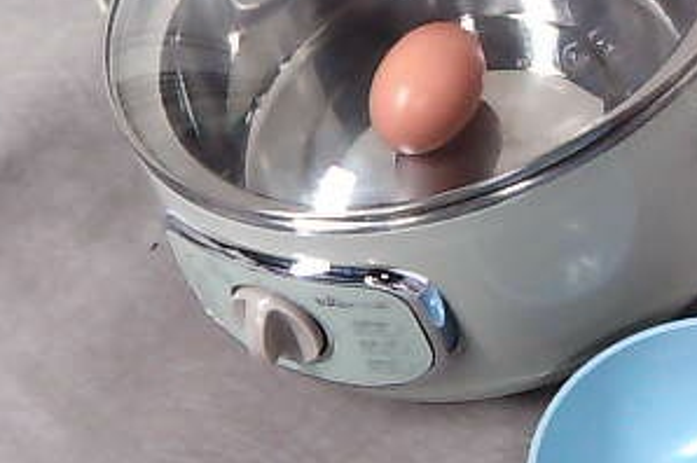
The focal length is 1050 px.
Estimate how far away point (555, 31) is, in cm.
46.7
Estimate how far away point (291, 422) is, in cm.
46.5
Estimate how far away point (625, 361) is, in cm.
36.4
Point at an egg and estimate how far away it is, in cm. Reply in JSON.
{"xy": [426, 85], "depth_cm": 41.9}
